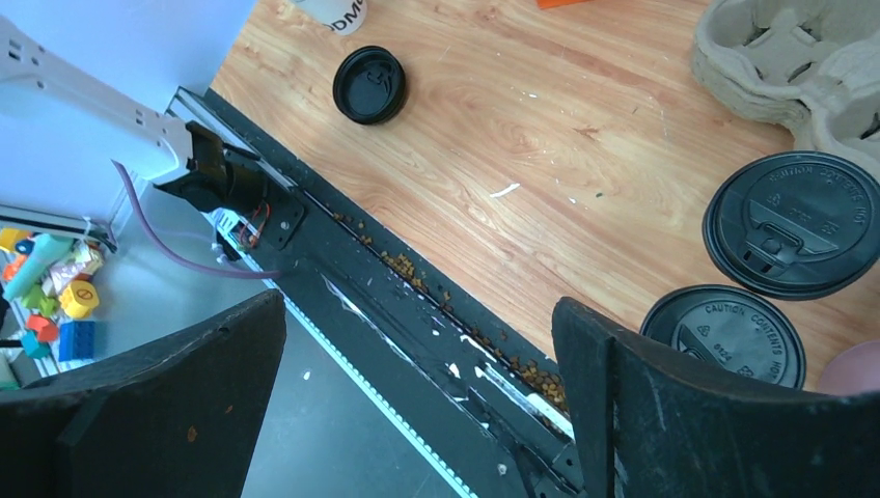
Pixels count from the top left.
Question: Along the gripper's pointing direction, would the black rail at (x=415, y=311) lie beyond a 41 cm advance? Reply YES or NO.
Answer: NO

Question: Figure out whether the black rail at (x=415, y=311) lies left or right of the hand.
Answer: left

